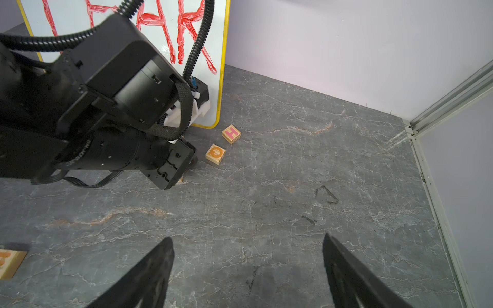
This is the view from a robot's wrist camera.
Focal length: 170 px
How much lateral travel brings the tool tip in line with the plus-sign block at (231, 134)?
4 centimetres to the left.

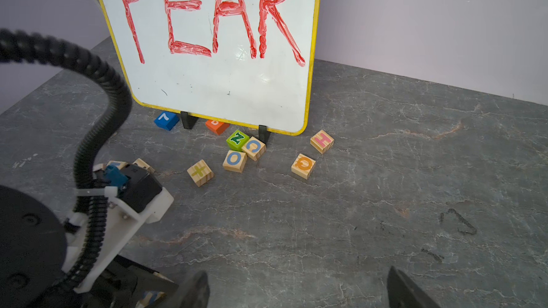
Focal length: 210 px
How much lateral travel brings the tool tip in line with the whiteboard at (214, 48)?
13 centimetres to the left.

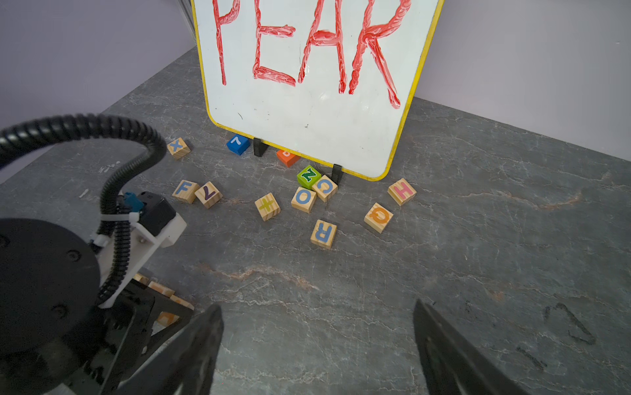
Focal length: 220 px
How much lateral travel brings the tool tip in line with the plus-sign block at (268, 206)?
8 centimetres to the left.

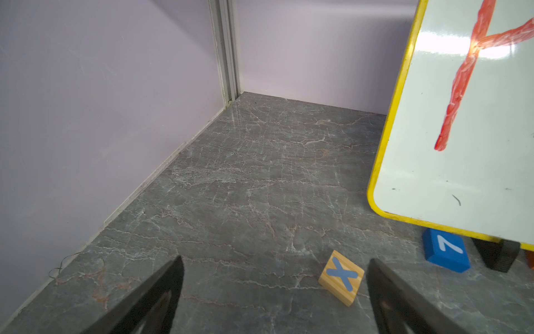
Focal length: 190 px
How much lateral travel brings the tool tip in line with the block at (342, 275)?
7 centimetres to the right.

